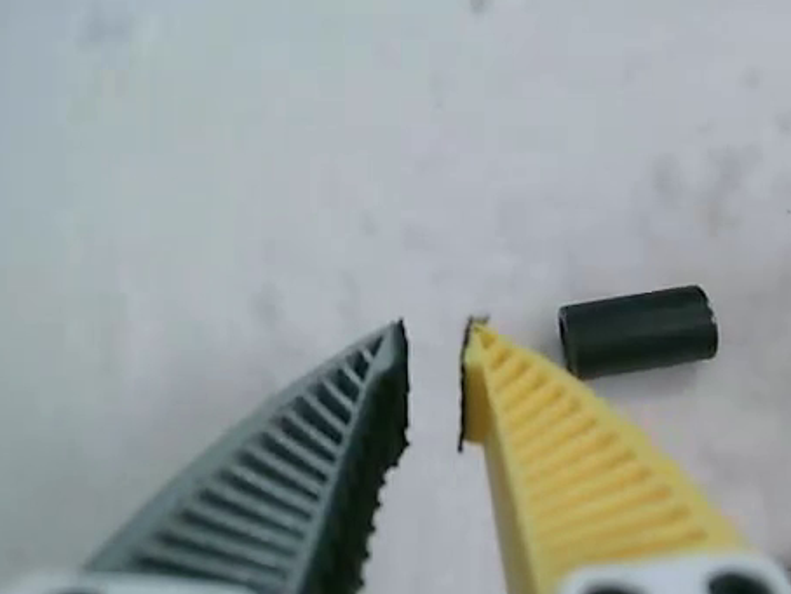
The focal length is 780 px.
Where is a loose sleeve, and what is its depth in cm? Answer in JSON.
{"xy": [638, 333], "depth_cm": 17.4}
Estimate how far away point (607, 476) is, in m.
0.089
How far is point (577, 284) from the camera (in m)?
0.195
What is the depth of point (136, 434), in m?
0.182
